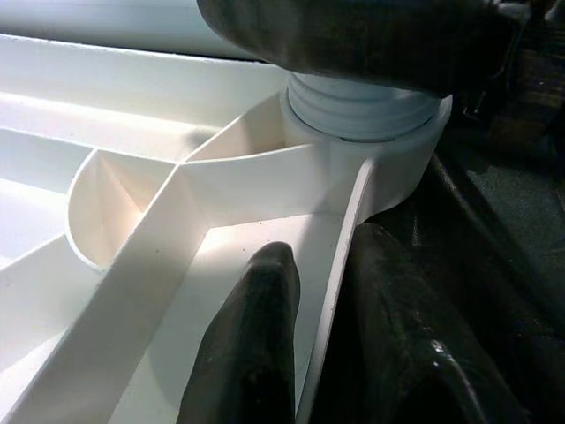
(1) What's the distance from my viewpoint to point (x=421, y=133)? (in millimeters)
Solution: It's roughly 97 millimeters from the lens.
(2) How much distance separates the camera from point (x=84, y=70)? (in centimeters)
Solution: 16 centimeters, roughly.
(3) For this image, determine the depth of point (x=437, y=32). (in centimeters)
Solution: It's roughly 6 centimeters from the lens.
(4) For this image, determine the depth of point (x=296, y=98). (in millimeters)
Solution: Depth: 102 millimeters.
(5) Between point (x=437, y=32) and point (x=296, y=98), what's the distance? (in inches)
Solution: My estimate is 2 inches.
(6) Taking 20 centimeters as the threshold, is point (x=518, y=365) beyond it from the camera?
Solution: no
